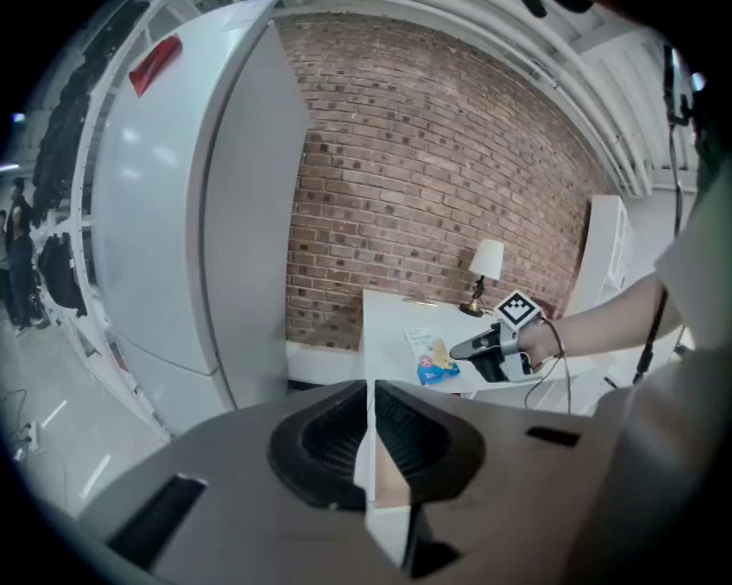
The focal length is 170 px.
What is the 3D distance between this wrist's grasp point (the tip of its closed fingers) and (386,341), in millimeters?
374

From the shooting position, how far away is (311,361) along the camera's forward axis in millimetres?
963

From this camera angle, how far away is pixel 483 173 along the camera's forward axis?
27.64 inches

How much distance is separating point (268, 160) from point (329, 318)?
29.62 inches

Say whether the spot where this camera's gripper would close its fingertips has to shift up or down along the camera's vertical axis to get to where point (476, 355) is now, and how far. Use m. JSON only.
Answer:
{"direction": "down", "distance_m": 0.071}

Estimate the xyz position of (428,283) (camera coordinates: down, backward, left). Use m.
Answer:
(-0.047, -0.888, -0.320)

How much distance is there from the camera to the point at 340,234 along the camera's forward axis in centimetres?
77.9

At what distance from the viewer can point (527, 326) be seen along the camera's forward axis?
0.232 metres

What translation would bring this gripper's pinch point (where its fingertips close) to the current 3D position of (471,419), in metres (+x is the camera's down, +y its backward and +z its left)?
(-0.005, 0.059, -0.031)

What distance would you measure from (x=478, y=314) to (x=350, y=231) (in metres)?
0.765

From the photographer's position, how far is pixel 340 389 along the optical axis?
87 millimetres

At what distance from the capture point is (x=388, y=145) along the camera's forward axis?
65.1 centimetres

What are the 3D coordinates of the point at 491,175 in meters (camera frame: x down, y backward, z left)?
(-0.639, -0.706, -0.666)

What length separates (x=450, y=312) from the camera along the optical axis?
0.791 m

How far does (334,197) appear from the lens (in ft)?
2.361

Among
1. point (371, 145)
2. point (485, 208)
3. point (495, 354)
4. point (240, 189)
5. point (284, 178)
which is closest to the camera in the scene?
point (495, 354)

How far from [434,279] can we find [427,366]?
63.9 cm

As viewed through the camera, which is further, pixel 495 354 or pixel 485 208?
pixel 485 208

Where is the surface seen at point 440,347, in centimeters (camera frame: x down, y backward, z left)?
(12.3, -35.5, -16.1)

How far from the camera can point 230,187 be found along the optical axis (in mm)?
272

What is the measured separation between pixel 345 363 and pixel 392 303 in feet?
1.654

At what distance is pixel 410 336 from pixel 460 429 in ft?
1.124

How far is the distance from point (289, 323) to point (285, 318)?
0.347ft

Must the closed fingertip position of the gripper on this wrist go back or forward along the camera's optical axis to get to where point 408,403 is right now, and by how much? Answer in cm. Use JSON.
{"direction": "back", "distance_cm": 3.9}

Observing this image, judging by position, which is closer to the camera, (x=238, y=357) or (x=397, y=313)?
(x=238, y=357)

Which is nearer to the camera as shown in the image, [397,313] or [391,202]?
[397,313]

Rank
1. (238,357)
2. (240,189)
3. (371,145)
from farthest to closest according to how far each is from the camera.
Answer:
(371,145)
(238,357)
(240,189)
